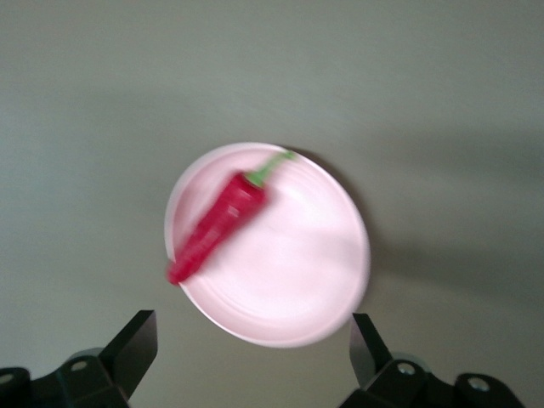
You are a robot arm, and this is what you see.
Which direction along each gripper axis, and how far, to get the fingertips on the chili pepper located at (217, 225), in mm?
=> 42 mm to the left, 34 mm up, 138 mm forward.
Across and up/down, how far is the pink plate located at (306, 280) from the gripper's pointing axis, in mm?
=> 41 mm to the right, 22 mm down.
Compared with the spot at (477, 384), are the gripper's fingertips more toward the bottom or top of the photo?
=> Top.
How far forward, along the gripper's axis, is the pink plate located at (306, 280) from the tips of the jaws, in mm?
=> 153 mm.
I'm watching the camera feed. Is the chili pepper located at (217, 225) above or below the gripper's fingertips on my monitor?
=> Above.
